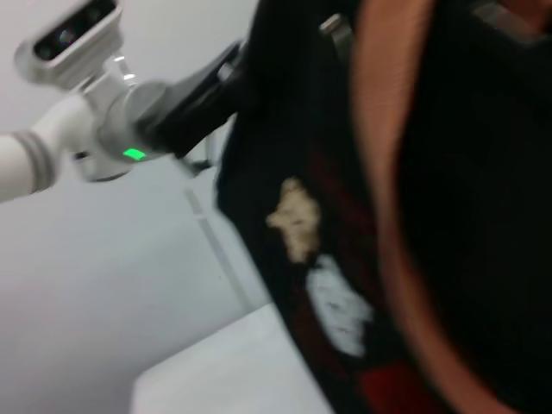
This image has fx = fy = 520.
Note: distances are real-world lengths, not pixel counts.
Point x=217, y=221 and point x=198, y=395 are 258 millimetres apart.
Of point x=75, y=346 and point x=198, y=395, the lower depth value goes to point x=198, y=395.
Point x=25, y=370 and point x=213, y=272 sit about 293 millimetres from each other.
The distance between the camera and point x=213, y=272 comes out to 800 millimetres.
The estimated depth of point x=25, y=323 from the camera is 737 millimetres.
